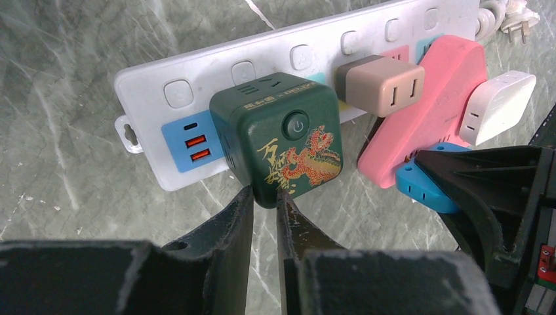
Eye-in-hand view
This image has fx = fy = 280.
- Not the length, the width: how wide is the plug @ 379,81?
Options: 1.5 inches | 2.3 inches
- 2.3 inches
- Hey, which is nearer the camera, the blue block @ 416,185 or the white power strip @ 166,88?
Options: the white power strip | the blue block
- the white power strip
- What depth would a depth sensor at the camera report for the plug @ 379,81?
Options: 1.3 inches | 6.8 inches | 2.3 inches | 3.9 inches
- 6.8 inches
